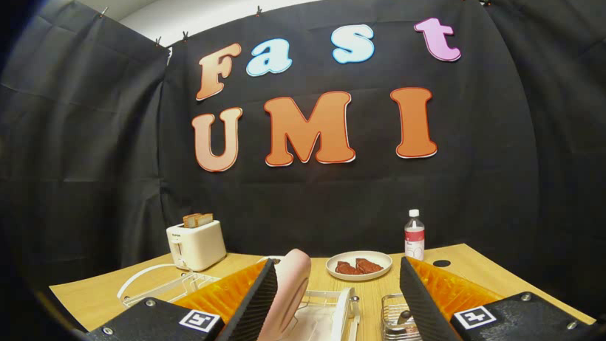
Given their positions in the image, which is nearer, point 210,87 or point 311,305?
point 311,305

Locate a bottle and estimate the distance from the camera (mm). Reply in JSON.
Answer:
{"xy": [414, 235], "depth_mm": 611}

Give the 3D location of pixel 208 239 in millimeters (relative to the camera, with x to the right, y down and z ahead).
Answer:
(-318, 261, 733)

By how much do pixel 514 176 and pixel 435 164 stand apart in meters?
0.360

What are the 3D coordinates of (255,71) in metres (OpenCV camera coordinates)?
(-0.228, -0.501, 0.993)

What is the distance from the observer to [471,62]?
74.2 cm

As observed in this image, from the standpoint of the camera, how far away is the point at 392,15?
0.841 meters

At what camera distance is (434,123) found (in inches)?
30.99

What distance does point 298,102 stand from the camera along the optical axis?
0.929 metres

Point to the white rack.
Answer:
(329,337)

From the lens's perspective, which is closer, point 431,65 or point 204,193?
point 431,65

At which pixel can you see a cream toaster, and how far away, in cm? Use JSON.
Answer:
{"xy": [195, 245], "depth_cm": 65.7}

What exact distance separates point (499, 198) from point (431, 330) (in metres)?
0.937

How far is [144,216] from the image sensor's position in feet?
3.179

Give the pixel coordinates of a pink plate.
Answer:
[287,297]

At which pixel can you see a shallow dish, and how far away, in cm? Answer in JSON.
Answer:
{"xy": [359, 264], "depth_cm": 65.6}

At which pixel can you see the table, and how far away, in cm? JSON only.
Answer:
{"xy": [507, 286], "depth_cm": 33.0}

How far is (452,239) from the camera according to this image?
2.459 ft

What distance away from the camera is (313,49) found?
0.926 meters

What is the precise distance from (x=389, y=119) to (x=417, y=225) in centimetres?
45.5

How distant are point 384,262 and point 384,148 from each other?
0.454m

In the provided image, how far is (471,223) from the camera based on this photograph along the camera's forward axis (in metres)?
0.730

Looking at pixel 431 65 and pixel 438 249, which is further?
pixel 431 65
